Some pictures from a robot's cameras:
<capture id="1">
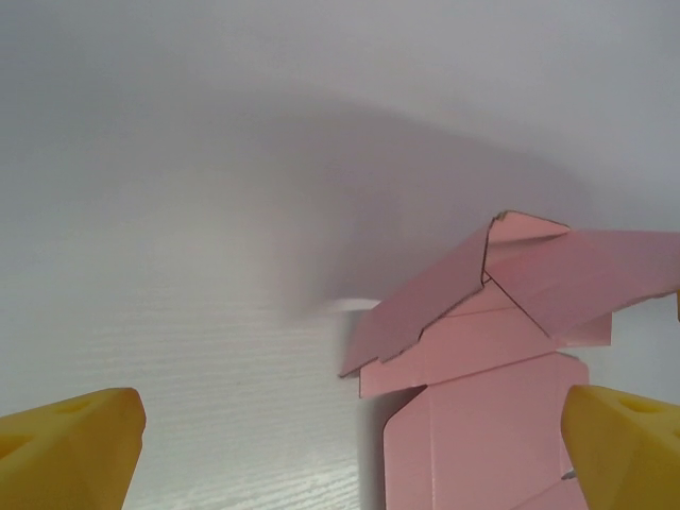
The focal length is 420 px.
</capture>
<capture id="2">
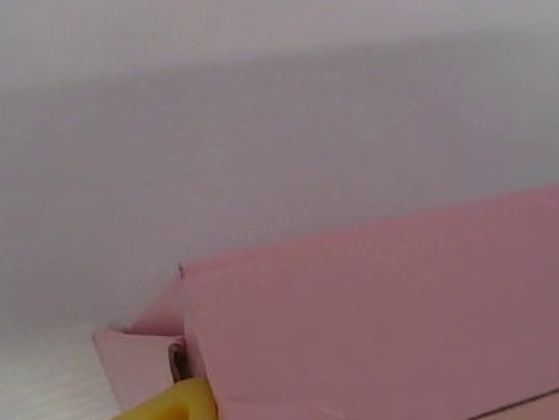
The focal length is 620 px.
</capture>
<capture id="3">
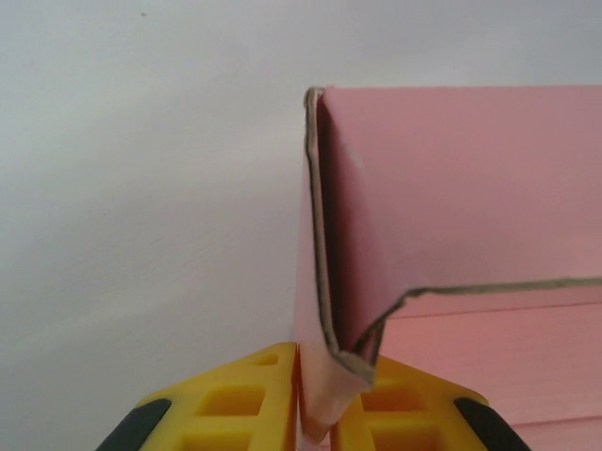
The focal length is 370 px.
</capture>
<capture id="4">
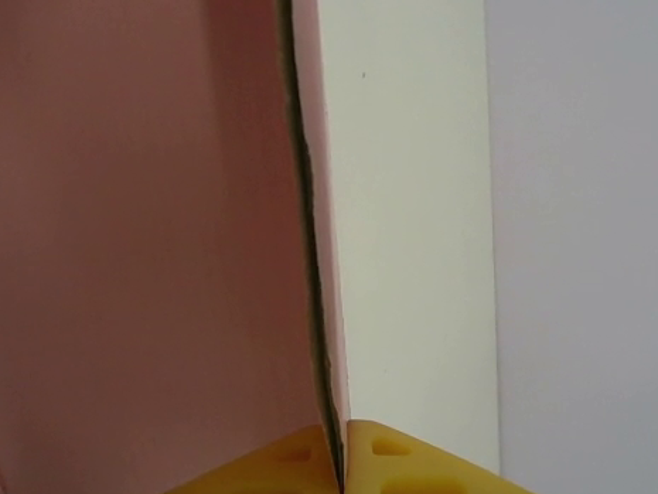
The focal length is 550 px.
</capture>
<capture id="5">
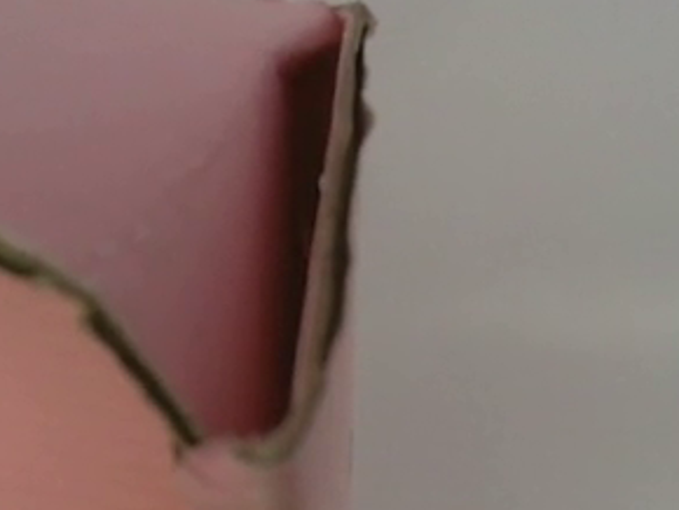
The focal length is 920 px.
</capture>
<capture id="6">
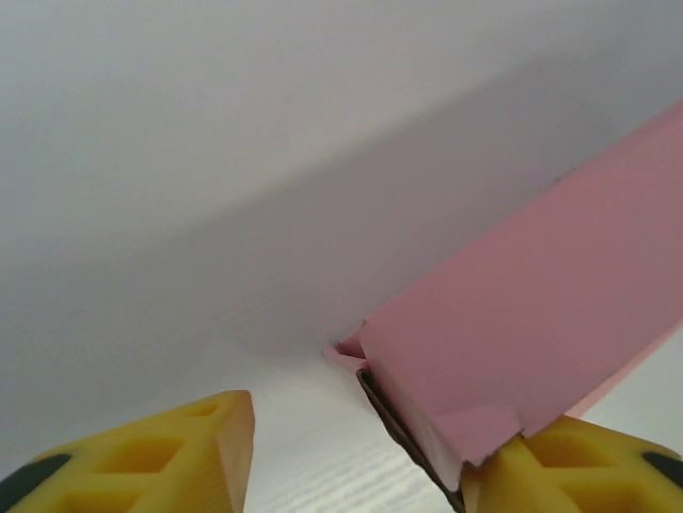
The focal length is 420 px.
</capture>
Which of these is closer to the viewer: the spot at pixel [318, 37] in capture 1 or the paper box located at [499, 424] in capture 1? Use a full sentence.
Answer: Checking the spot at pixel [318, 37] in capture 1 against the paper box located at [499, 424] in capture 1, the one with less depth is the spot at pixel [318, 37] in capture 1.
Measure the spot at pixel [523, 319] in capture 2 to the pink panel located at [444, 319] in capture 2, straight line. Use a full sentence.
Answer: Between the spot at pixel [523, 319] in capture 2 and the pink panel located at [444, 319] in capture 2, the distance is 0.013 m.
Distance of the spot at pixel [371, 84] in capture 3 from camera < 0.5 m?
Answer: yes
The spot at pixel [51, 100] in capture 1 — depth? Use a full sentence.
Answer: The z-distance from the camera to the spot at pixel [51, 100] in capture 1 is 0.171 m.
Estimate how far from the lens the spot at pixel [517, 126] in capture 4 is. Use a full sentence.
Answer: Seen from the camera, the spot at pixel [517, 126] in capture 4 lies at a depth of 0.469 m.
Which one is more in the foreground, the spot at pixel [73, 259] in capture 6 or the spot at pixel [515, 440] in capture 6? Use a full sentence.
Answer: In the depth comparison of the spot at pixel [73, 259] in capture 6 and the spot at pixel [515, 440] in capture 6, the closer one is the spot at pixel [515, 440] in capture 6.
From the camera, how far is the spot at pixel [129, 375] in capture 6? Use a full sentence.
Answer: The distance from the camera to the spot at pixel [129, 375] in capture 6 is 0.183 m.
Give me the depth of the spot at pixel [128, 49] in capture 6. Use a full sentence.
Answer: The distance between the lens and the spot at pixel [128, 49] in capture 6 is 0.205 m.
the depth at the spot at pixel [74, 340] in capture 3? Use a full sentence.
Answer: The spot at pixel [74, 340] in capture 3 sits 0.123 m from the camera.
